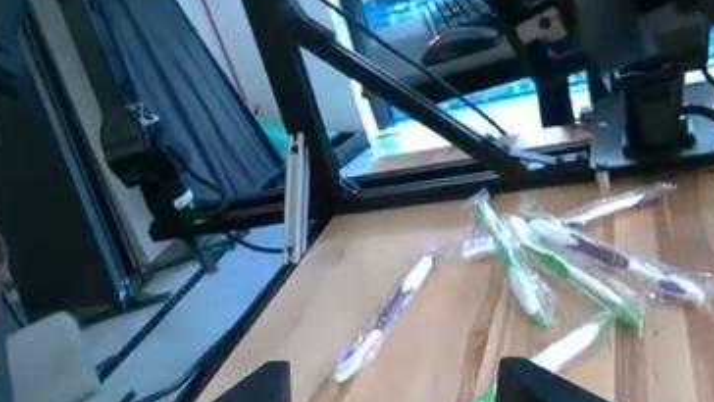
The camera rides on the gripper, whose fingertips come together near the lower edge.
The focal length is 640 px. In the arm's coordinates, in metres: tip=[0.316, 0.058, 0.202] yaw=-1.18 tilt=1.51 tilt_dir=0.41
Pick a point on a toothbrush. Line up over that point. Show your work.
Toothbrush: pixel (356, 357)
Where the gripper would land: below the image
Offset right in the image: about -0.060 m
Offset up in the image: about 0.324 m
Image right, in the arm's axes = (cos(yaw), sin(yaw)) = (cos(-1.18), sin(-1.18)) = (0.381, -0.925)
Image up, in the arm's axes = (-sin(yaw), cos(yaw)) = (0.925, 0.381)
Move = offset right * image right + offset up * image up = -0.060 * (0.381, -0.925) + 0.324 * (0.925, 0.381) = (0.277, 0.179) m
Goal = tip + move = (0.316, 0.058) + (0.277, 0.179) = (0.593, 0.237) m
Distance to move = sqrt(0.277^2 + 0.179^2) = 0.330 m
Already lined up (within 0.02 m)? 0.330 >= 0.02, so no
